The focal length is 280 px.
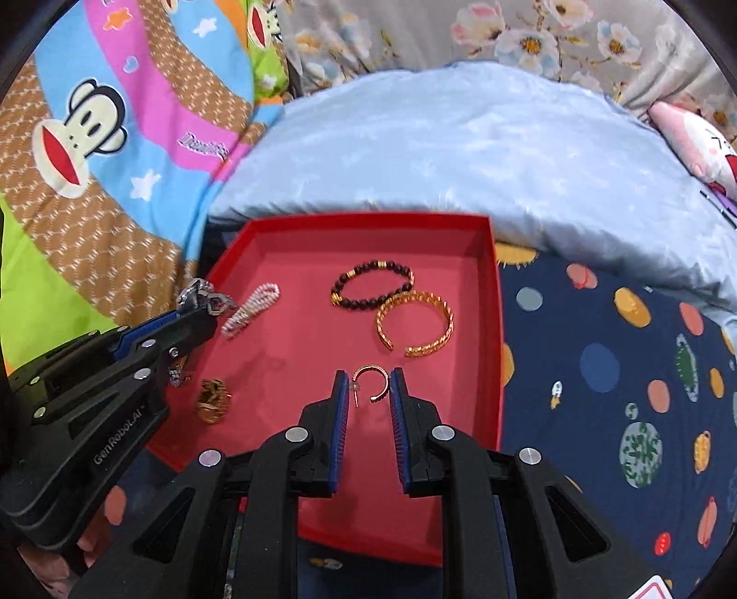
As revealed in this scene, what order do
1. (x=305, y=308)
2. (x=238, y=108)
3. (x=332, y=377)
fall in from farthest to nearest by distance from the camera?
(x=238, y=108) > (x=305, y=308) > (x=332, y=377)

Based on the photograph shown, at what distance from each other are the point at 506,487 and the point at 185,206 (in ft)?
1.50

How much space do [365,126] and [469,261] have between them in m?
0.33

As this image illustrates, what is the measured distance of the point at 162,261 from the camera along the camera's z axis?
0.999ft

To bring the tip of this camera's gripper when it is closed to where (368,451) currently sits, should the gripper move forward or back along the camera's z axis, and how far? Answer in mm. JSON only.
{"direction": "forward", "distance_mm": 36}

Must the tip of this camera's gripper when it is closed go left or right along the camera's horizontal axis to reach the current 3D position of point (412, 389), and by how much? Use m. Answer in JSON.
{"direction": "right", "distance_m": 0.027}

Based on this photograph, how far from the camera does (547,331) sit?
0.19 m

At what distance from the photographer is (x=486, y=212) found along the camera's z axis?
0.24 meters

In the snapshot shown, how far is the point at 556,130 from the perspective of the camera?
36.6 centimetres

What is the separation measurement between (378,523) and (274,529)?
0.13m

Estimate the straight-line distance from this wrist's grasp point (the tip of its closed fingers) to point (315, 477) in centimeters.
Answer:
6.7

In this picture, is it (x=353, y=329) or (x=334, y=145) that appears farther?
(x=334, y=145)

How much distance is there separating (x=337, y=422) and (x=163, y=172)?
1.590 feet

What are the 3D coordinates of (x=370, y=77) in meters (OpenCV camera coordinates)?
(0.000, -0.752, 0.695)

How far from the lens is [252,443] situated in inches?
7.05

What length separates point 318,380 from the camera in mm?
203

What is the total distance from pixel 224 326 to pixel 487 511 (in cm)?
24.6

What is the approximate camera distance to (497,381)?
13.6cm

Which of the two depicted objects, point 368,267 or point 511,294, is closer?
point 511,294

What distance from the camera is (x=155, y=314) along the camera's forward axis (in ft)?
0.96

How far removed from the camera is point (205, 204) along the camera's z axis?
346 millimetres

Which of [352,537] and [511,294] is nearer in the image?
[352,537]

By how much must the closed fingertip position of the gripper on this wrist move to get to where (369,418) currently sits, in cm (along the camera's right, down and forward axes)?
(-0.1, 3.5, 5.1)

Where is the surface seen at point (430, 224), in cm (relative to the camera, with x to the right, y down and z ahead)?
(5.2, -7.3, 23.4)

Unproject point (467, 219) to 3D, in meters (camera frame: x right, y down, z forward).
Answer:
(0.081, -0.075, 0.220)

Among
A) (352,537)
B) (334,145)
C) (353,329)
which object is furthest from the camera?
(334,145)

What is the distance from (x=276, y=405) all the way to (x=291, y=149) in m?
0.39
